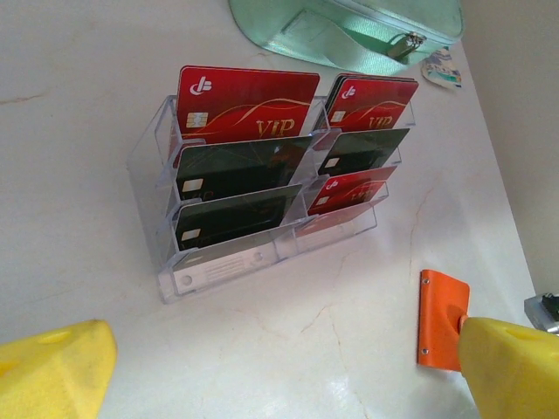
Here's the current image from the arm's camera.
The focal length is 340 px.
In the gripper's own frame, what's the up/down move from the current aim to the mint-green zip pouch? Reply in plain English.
Target offset 0.079 m up.
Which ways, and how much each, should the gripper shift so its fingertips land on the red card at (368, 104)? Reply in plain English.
Roughly 0.059 m right, 0.034 m up and 0.179 m forward.
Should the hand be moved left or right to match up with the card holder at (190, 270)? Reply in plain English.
Left, I think.
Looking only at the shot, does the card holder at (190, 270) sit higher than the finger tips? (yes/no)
Yes.
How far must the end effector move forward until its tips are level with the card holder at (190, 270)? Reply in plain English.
0.133 m in the pointing direction.
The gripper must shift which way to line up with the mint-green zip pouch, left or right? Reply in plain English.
Looks like right.
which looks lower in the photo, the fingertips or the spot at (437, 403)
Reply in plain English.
The spot at (437, 403) is lower in the photo.
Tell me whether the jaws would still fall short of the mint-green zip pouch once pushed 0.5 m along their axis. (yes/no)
No
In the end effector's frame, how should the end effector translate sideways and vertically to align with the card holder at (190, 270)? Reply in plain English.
In gripper coordinates, pointing the fingers straight at the card holder at (190, 270) calls for a shift of 0.066 m left and 0.074 m down.
